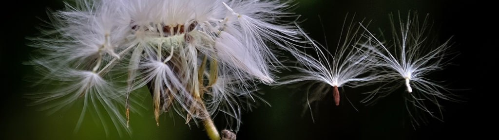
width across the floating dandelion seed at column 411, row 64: 0.014 m.
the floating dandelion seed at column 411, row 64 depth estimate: 0.114 m.
